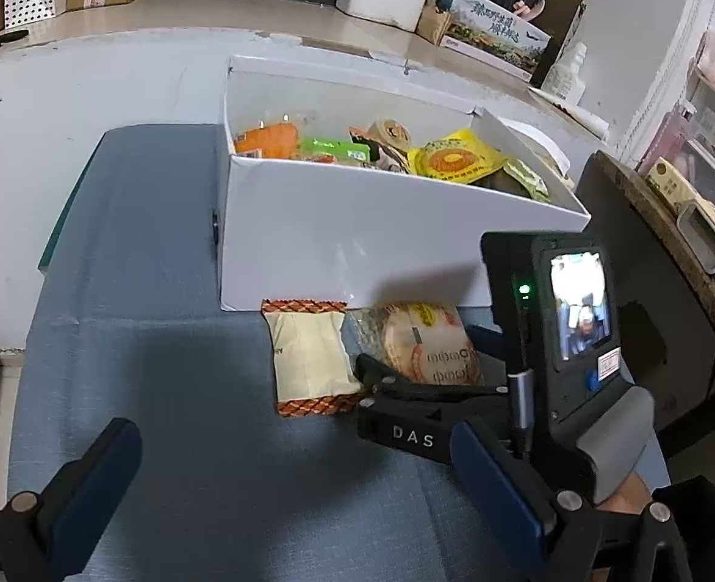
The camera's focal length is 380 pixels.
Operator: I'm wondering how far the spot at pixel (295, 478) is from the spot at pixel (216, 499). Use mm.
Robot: Roughly 46 millimeters
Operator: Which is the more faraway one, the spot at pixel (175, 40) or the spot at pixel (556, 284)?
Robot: The spot at pixel (175, 40)
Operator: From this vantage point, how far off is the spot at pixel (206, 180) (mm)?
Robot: Roughly 330 millimeters
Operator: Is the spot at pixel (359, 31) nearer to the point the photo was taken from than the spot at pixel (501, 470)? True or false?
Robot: False
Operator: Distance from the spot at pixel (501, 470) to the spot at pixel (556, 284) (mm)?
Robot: Roughly 87 millimeters
